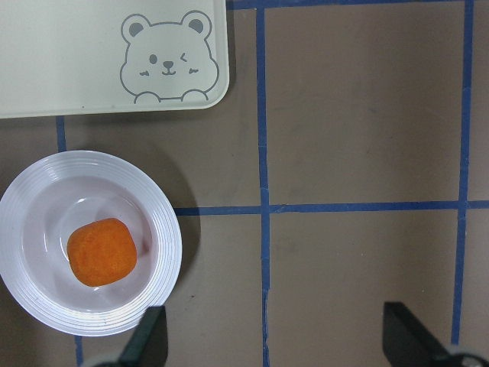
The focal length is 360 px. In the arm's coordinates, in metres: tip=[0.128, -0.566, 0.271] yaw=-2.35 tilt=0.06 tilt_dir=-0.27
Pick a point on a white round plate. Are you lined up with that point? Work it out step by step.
White round plate: at (73, 189)
Going straight down, the gripper lands at: (263, 217)
Gap right in the image ≈ -0.222 m
Gap up in the image ≈ 0.040 m
Image right, in the arm's axes = (cos(yaw), sin(yaw)) = (cos(-2.35), sin(-2.35)) = (-0.703, -0.711)
Image up, in the arm's axes = (-sin(yaw), cos(yaw)) = (0.711, -0.703)
Move = gap right × image right + gap up × image up = -0.222 × (-0.703, -0.711) + 0.040 × (0.711, -0.703) = (0.185, 0.130) m
Target = tip + move = (0.128, -0.566) + (0.185, 0.130) = (0.313, -0.436) m
Distance to move = √(0.185² + 0.130²) = 0.226 m
Lined up (within 0.02 m)? 0.226 ≥ 0.02, so no
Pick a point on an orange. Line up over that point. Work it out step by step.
Orange: at (102, 255)
Going straight down, the gripper lands at: (263, 217)
Gap right in the image ≈ -0.171 m
Gap up in the image ≈ -0.028 m
Image right, in the arm's axes = (cos(yaw), sin(yaw)) = (cos(-2.35), sin(-2.35)) = (-0.703, -0.711)
Image up, in the arm's axes = (-sin(yaw), cos(yaw)) = (0.711, -0.703)
Move = gap right × image right + gap up × image up = -0.171 × (-0.703, -0.711) + (-0.028) × (0.711, -0.703) = (0.100, 0.141) m
Target = tip + move = (0.128, -0.566) + (0.100, 0.141) = (0.228, -0.425) m
Distance to move = √(0.100² + 0.141²) = 0.173 m
Lined up before the move (within 0.02 m)? 0.173 ≥ 0.02, so no
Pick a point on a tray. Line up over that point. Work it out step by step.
Tray: at (82, 56)
Going straight down, the gripper lands at: (263, 217)
Gap right in the image ≈ -0.209 m
Gap up in the image ≈ 0.194 m
Image right, in the arm's axes = (cos(yaw), sin(yaw)) = (cos(-2.35), sin(-2.35)) = (-0.703, -0.711)
Image up, in the arm's axes = (-sin(yaw), cos(yaw)) = (0.711, -0.703)
Move = gap right × image right + gap up × image up = -0.209 × (-0.703, -0.711) + 0.194 × (0.711, -0.703) = (0.285, 0.012) m
Target = tip + move = (0.128, -0.566) + (0.285, 0.012) = (0.413, -0.554) m
Distance to move = √(0.285² + 0.012²) = 0.285 m
Lined up before the move (within 0.02 m)? 0.285 ≥ 0.02, so no
